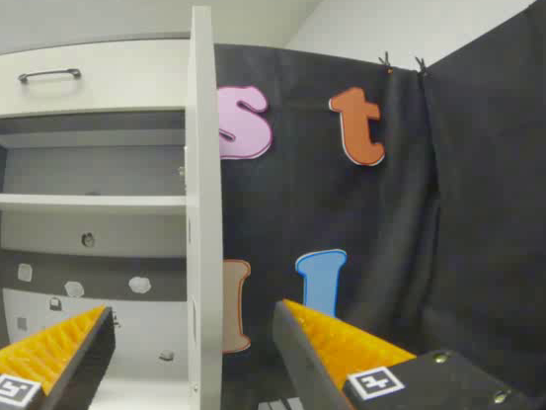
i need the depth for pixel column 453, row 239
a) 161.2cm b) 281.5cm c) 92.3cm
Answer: c
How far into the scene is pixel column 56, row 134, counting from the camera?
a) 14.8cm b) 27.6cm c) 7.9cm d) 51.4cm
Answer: d
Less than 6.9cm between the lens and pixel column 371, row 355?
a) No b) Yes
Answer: a
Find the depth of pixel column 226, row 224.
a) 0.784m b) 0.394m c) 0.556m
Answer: a
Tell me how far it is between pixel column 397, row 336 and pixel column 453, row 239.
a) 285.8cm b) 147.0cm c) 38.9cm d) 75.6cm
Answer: c
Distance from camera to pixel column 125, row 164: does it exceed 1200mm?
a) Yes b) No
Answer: b
